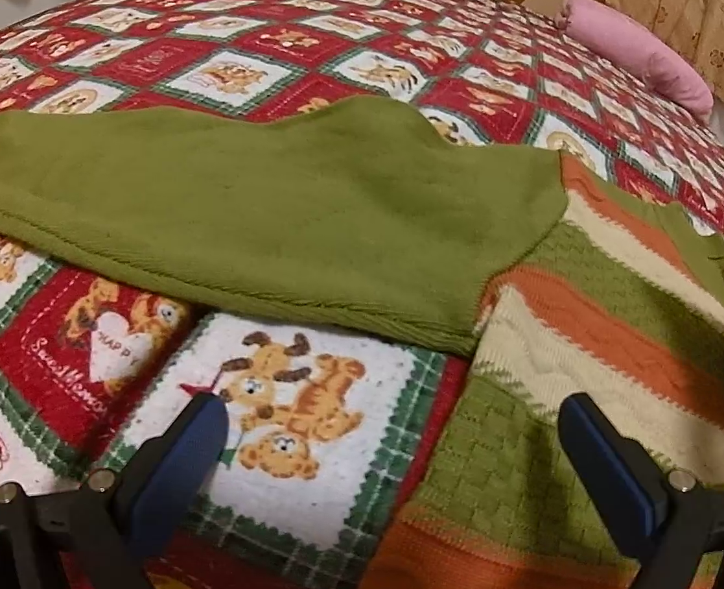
is there a bed here
Yes or no?
Answer: Yes
Looking at this photo, what's the depth of point (626, 571)? (Unit: mm) A rough figure will do.
Answer: 80 millimeters
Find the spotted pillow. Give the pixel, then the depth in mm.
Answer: This image doesn't seem to have a spotted pillow in it.
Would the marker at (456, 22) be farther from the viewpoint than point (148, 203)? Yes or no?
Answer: I don't see any marker in this image.
